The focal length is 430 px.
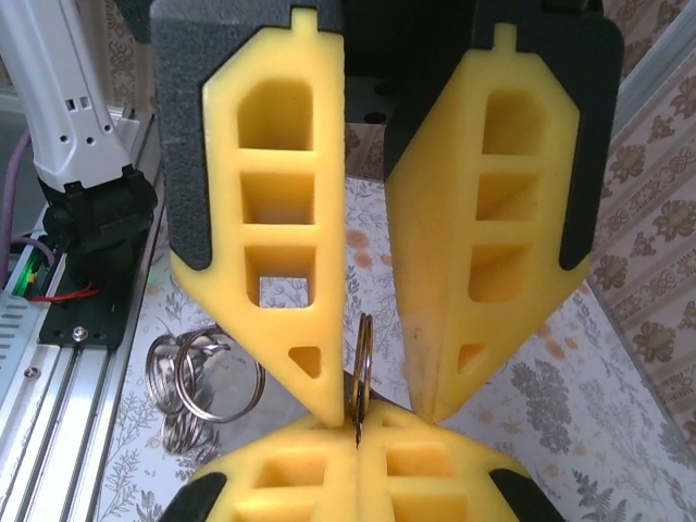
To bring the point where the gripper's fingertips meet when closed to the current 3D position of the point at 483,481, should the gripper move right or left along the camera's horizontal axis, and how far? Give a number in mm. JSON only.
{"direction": "right", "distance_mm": 18}

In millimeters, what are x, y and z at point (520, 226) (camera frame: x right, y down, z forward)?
(28, -6, 69)

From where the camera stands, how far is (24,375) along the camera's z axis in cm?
38.4

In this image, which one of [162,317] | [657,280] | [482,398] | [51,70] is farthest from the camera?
[657,280]

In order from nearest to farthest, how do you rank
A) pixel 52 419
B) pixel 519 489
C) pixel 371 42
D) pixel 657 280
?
1. pixel 519 489
2. pixel 371 42
3. pixel 52 419
4. pixel 657 280

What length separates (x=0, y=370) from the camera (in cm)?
38.3

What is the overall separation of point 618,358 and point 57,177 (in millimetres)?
754

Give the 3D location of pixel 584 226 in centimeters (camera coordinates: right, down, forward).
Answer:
(3.9, -0.6, 7.0)

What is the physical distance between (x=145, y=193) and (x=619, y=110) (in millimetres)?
789

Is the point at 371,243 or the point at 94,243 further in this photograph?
the point at 371,243

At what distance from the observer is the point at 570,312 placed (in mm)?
683

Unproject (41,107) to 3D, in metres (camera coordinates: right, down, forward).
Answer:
(-0.231, -0.115, 0.314)

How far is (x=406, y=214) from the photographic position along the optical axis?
3.64 inches

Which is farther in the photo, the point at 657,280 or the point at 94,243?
the point at 657,280

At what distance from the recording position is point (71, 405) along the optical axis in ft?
1.258

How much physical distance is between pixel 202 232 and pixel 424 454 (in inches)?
2.00

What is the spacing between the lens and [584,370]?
61.1cm

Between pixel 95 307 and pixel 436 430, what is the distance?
46.2 cm

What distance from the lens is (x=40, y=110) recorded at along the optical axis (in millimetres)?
315

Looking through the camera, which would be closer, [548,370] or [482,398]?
[482,398]

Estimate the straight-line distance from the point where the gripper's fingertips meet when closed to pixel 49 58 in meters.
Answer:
0.352

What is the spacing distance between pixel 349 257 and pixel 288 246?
54.5cm

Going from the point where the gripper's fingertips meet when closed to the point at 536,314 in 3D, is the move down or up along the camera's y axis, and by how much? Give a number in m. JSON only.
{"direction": "up", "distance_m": 0.026}

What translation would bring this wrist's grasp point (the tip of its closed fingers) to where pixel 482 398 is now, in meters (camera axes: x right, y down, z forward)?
(0.162, 0.136, 0.432)

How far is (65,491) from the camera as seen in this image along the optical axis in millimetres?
344

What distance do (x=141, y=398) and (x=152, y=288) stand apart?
0.423 ft

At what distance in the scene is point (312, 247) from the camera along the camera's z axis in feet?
0.212
